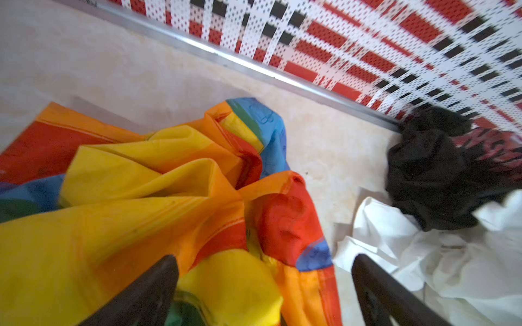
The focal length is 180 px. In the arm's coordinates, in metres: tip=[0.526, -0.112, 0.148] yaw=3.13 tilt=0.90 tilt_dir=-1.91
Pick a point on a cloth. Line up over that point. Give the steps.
Cloth: pixel (466, 263)
Going straight down, the gripper lands at: (246, 260)
Gap right in the image ≈ 0.305 m
Gap up in the image ≈ -0.020 m
Image right, in the arm's axes = (cos(yaw), sin(yaw)) = (cos(3.13), sin(3.13)) = (-1.000, 0.012)
Image up, in the arm's axes = (-sin(yaw), cos(yaw)) = (-0.012, -1.000)
Move = gap right × image right + gap up × image up = 0.305 × (-1.000, 0.012) + (-0.020) × (-0.012, -1.000) = (-0.305, 0.024) m
New position = tip + move = (0.526, -0.112) + (-0.305, 0.024) = (0.221, -0.088) m
Length of the move = √((-0.305)² + 0.024²) = 0.306 m
Lined up to begin with (within 0.02 m)? 0.306 ≥ 0.02, so no
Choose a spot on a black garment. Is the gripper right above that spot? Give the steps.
Black garment: pixel (439, 184)
Going straight down, the gripper lands at: (246, 260)
Gap right in the image ≈ 0.335 m
Gap up in the image ≈ 0.084 m
Image right, in the arm's axes = (cos(yaw), sin(yaw)) = (cos(3.13), sin(3.13)) = (-1.000, 0.012)
Image up, in the arm's axes = (-sin(yaw), cos(yaw)) = (-0.012, -1.000)
Move = gap right × image right + gap up × image up = 0.335 × (-1.000, 0.012) + 0.084 × (-0.012, -1.000) = (-0.336, -0.080) m
New position = tip + move = (0.526, -0.112) + (-0.336, -0.080) = (0.190, -0.192) m
Length of the move = √((-0.336)² + (-0.080)²) = 0.345 m
Lined up (within 0.02 m)? 0.345 ≥ 0.02, so no
